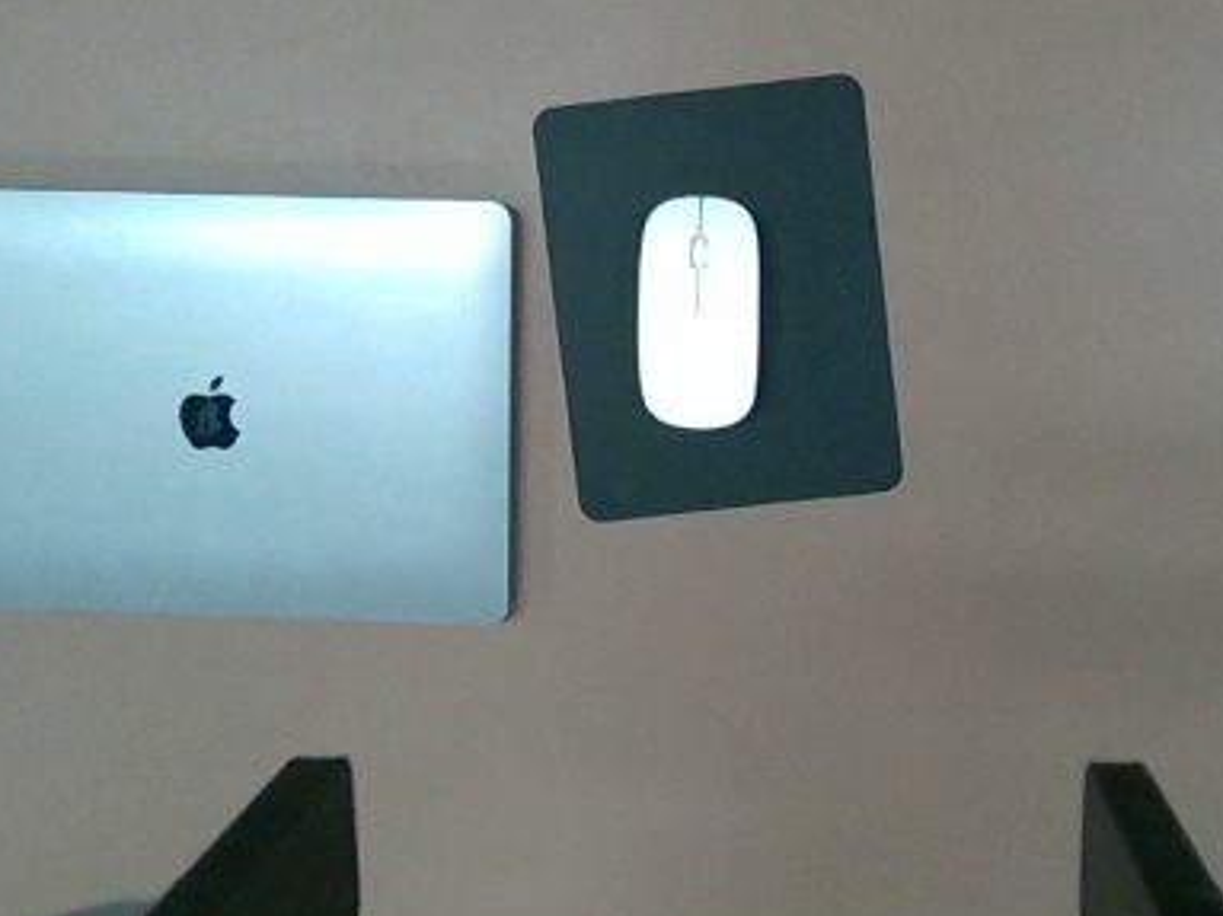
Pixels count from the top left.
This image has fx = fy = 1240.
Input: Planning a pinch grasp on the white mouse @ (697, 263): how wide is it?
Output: 58 millimeters
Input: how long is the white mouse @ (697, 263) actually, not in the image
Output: 115 millimeters
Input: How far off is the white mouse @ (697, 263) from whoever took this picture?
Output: 604 millimeters
